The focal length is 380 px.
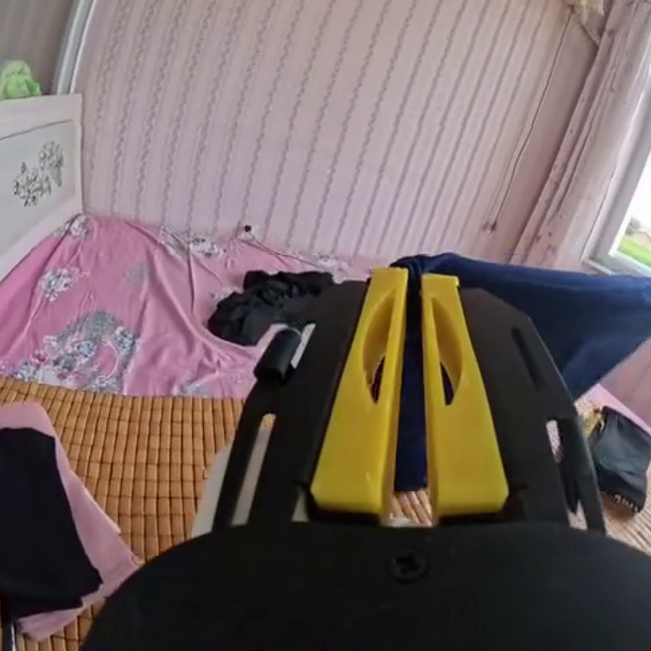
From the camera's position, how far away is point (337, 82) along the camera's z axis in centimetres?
166.3

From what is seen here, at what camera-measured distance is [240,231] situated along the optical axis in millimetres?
2010

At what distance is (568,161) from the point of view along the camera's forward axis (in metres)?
1.919

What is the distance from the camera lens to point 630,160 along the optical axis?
1.745 metres

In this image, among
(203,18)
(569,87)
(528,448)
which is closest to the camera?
(528,448)

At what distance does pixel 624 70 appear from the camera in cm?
144.1

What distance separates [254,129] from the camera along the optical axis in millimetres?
1747

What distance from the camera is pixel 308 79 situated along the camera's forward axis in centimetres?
163.8

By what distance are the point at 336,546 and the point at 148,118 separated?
81.92 inches

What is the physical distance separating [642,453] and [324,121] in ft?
6.683

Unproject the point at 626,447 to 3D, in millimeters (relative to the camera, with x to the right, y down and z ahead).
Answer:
(943, 447, 947)

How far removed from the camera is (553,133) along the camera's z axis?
1967 mm

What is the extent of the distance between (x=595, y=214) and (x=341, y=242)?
1629 mm

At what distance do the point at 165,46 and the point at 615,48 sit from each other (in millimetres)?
2648

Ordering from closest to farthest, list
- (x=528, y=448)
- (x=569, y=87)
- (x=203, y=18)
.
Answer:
(x=528, y=448) → (x=203, y=18) → (x=569, y=87)

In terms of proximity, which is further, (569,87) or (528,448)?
(569,87)

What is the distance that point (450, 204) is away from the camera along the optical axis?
7.111ft

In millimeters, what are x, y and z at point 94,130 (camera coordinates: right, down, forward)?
(-1226, -897, 1599)

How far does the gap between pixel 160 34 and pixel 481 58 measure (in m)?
1.726

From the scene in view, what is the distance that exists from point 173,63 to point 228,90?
0.313 m

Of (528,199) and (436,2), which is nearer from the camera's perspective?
(436,2)

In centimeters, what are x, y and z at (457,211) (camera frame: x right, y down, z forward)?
(81.9, -71.7, 220.5)

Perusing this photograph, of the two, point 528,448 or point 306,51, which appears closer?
point 528,448
